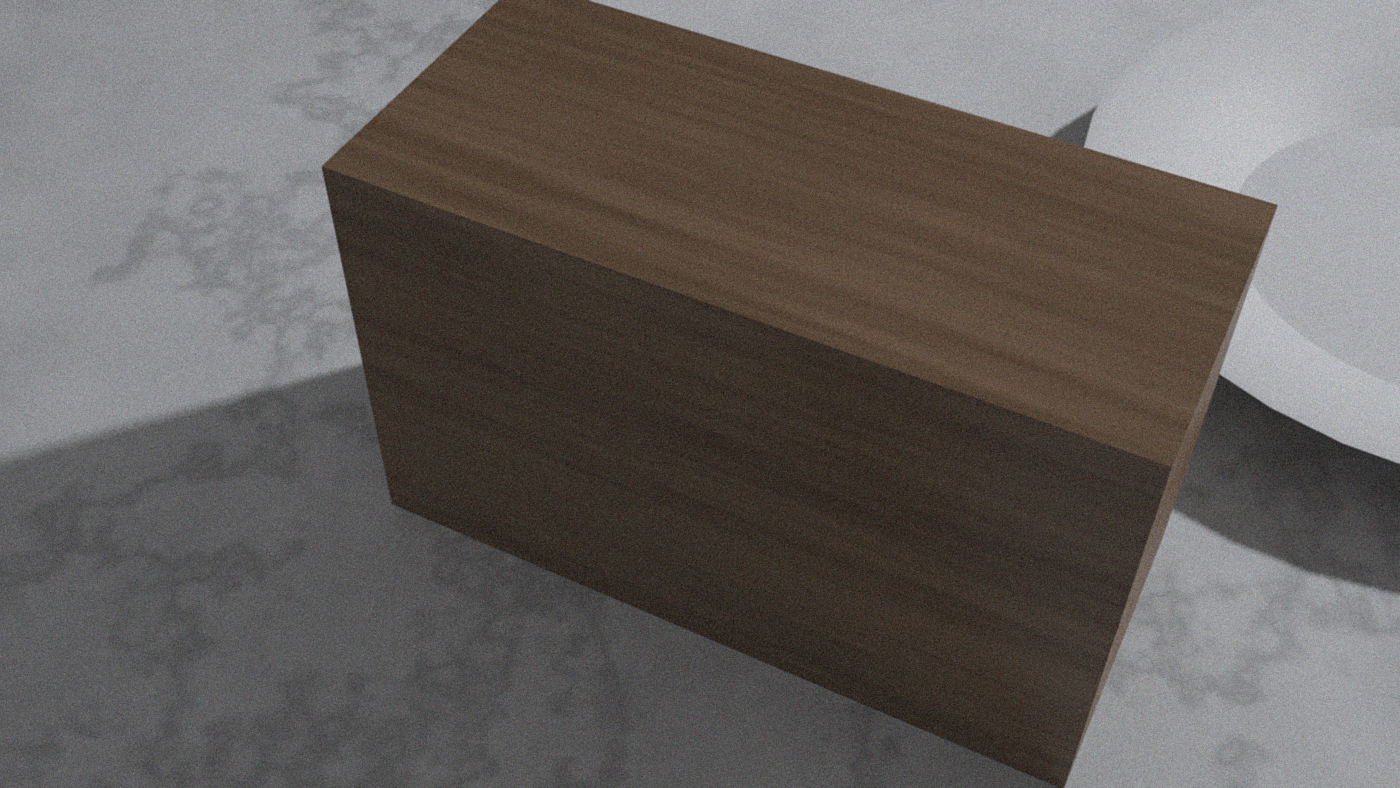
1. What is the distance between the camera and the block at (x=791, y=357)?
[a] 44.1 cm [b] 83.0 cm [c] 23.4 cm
[c]
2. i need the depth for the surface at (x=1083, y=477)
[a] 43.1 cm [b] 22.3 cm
[b]
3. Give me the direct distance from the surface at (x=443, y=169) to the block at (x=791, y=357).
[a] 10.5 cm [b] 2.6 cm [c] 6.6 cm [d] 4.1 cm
[c]
